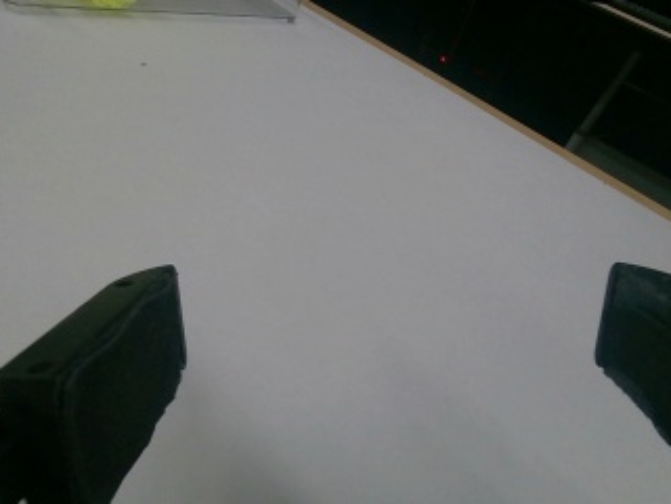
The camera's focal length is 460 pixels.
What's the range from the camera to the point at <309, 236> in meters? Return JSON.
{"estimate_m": 0.207}
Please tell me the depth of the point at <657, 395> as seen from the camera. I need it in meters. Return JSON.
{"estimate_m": 0.076}
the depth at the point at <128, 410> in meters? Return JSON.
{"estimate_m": 0.071}
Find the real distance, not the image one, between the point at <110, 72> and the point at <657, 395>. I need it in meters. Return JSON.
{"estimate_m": 0.297}
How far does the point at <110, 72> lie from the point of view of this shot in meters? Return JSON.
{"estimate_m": 0.268}
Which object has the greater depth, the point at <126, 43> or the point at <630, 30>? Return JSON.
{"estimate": "point at <630, 30>"}
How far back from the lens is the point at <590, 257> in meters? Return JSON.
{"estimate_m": 0.273}
